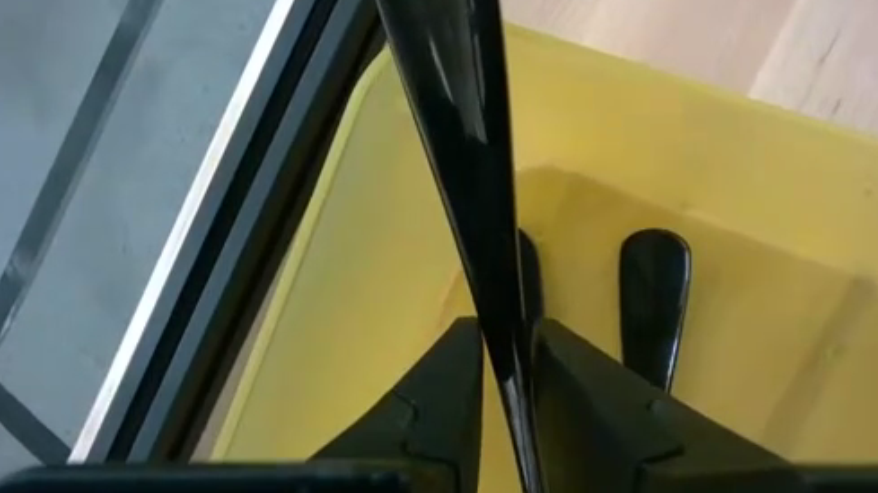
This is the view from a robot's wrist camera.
1. My fingers need to get to the black utensil at [444, 74]. Left or right, up or down, forward or back, by how much each?
left: 12 mm; up: 49 mm; back: 6 mm
